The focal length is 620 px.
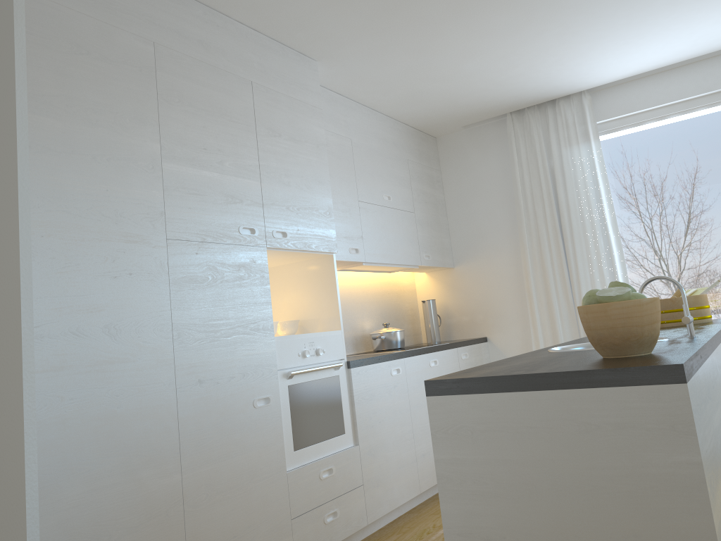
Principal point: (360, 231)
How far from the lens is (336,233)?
3892 mm

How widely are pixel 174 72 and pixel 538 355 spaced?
1.89 meters

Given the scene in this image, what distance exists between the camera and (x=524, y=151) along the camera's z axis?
499 centimetres

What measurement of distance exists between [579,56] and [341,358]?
2485 mm

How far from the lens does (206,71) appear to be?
2885 mm

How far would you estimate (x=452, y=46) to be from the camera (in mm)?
3704

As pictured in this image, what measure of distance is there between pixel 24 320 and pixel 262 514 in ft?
6.49

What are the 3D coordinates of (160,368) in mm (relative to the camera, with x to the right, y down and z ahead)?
(-760, 522, 2366)

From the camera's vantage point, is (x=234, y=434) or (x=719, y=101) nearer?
(x=234, y=434)

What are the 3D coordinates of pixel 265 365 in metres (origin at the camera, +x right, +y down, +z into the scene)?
(-0.43, 0.62, 2.85)

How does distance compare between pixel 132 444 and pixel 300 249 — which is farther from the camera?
pixel 300 249

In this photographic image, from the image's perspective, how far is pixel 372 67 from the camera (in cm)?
387

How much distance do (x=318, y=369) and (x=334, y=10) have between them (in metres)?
1.81

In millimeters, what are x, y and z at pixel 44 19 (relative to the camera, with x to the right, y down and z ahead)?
(-1130, -757, 2229)

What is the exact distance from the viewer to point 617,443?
1333mm

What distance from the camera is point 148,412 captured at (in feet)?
7.50

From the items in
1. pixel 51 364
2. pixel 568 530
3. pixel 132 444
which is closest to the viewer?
pixel 568 530

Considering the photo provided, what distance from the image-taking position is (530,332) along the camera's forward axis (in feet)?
16.1

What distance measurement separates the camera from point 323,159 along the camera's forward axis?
356 centimetres

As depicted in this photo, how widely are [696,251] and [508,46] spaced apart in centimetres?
203

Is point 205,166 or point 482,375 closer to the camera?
point 482,375

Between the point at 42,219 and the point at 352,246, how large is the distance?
219 centimetres

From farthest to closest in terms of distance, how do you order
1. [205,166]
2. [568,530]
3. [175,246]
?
[205,166] > [175,246] > [568,530]
